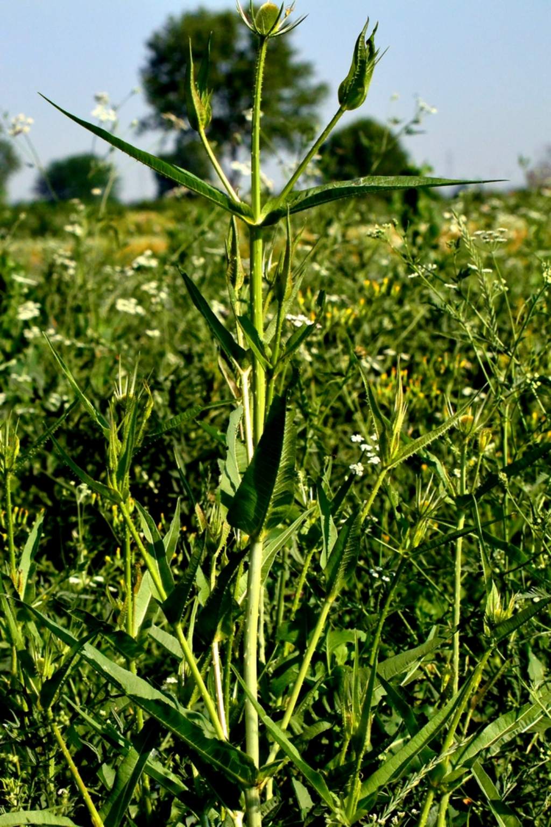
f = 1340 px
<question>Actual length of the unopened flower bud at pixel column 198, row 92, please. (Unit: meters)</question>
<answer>0.08 metres.</answer>
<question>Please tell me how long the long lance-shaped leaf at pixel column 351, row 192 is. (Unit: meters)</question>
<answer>0.21 metres.</answer>
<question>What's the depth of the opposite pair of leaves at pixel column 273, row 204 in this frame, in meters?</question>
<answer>1.28 metres.</answer>
